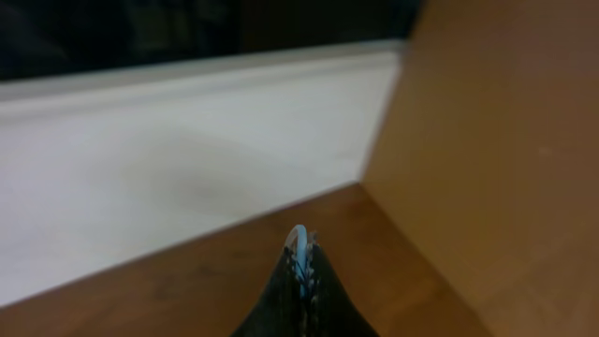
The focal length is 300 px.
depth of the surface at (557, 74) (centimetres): 41.4
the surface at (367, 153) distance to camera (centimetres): 79.7
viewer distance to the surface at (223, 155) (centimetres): 55.3
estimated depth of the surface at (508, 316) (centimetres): 56.5
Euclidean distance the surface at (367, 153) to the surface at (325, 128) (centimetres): 20.0
